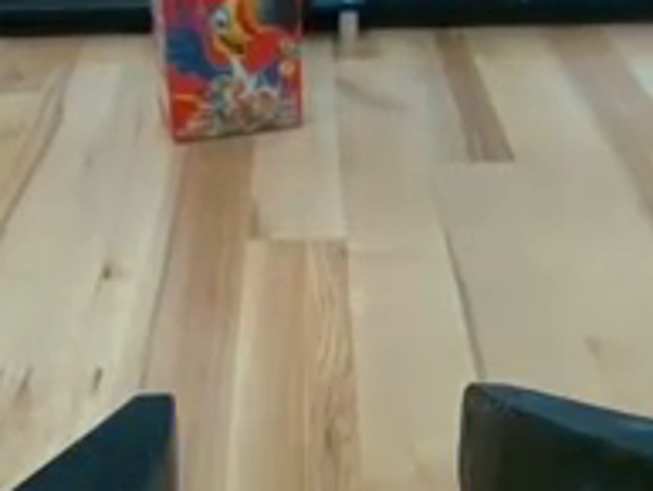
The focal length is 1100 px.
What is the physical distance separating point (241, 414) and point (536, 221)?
0.649 feet

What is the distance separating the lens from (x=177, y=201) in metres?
0.54

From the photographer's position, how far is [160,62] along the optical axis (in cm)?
58.3

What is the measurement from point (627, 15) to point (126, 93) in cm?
36.0

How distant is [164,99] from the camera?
23.38 inches

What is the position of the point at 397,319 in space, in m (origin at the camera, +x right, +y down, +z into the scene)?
(0.027, 0.030, 0.447)

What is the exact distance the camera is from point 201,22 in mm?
573

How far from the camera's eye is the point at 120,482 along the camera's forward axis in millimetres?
80

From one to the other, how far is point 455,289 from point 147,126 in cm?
23.7

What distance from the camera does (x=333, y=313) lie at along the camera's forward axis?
17.68 inches

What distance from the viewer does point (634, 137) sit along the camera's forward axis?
2.019ft

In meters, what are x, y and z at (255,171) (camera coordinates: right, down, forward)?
(-0.039, -0.039, 0.572)

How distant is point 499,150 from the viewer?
1.954ft

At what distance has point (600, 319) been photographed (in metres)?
0.45

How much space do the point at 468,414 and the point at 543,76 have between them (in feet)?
2.03

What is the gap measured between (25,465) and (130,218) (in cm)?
18.4

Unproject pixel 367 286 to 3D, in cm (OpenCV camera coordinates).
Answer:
(1.6, 1.7, 46.9)
